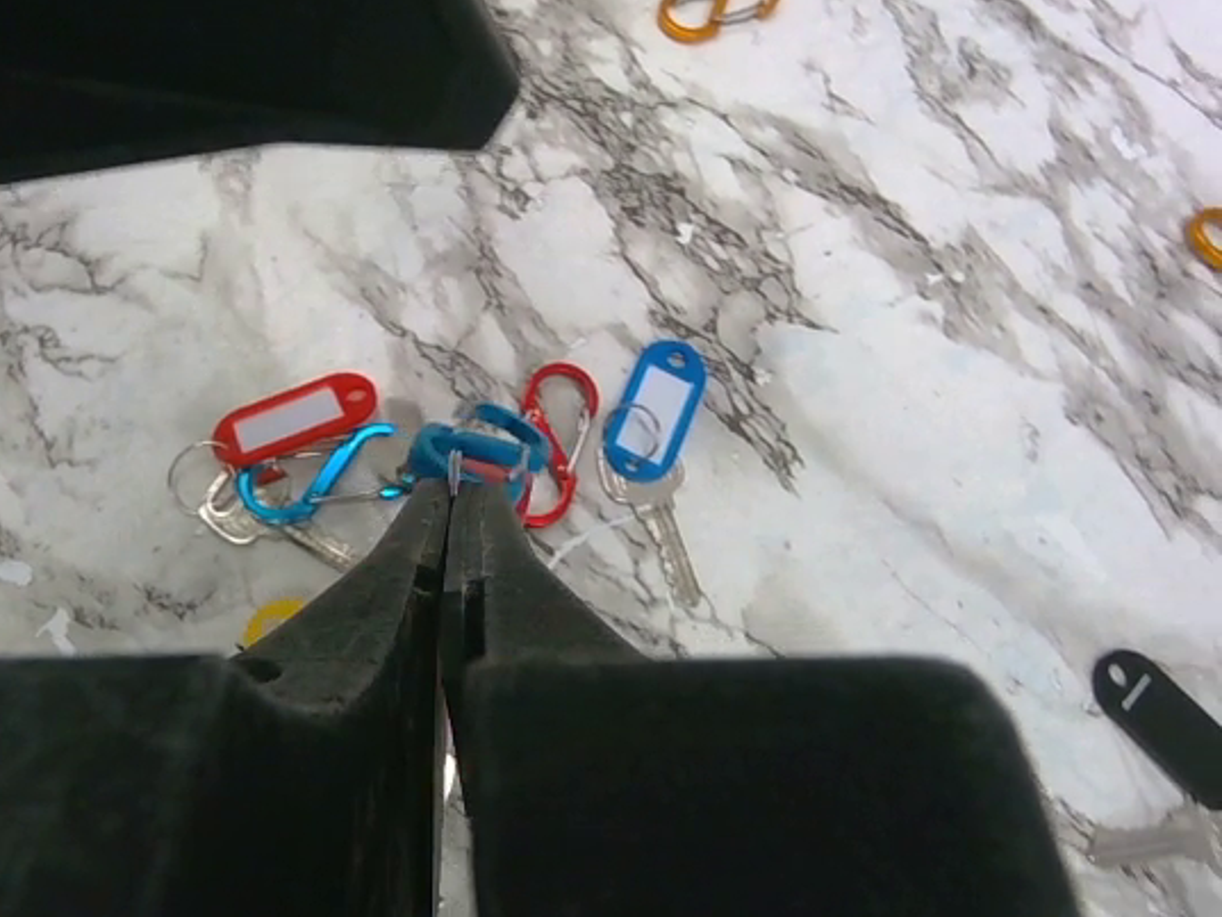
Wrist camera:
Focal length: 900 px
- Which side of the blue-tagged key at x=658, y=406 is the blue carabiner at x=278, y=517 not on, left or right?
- Right
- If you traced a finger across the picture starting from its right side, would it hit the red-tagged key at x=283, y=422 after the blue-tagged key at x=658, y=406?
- Yes
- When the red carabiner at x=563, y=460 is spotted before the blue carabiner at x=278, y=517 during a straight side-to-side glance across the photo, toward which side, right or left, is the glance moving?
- Left
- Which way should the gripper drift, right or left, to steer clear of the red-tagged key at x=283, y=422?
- Right
